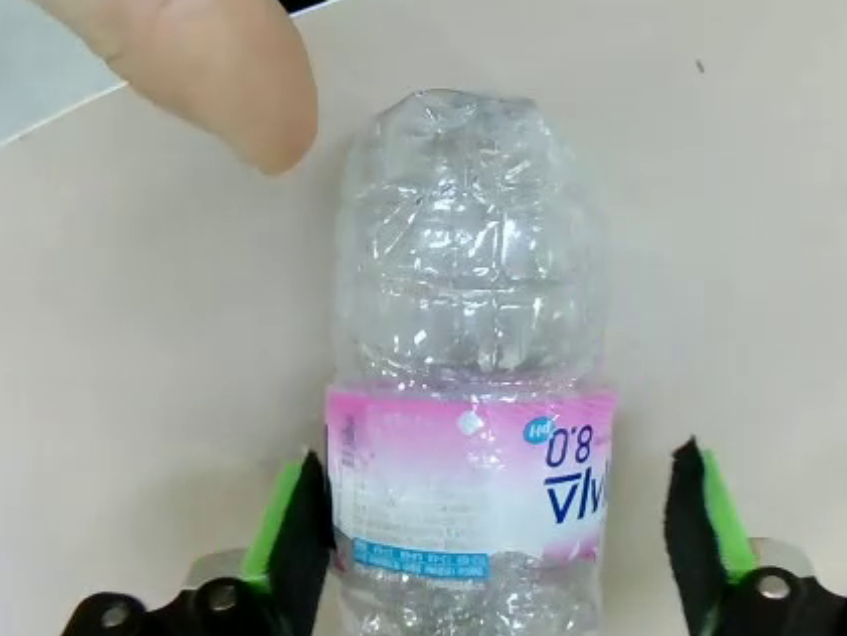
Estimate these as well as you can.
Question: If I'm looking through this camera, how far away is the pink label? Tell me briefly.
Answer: Approximately 121 mm.

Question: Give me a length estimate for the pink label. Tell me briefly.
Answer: It measures roughly 51 mm.

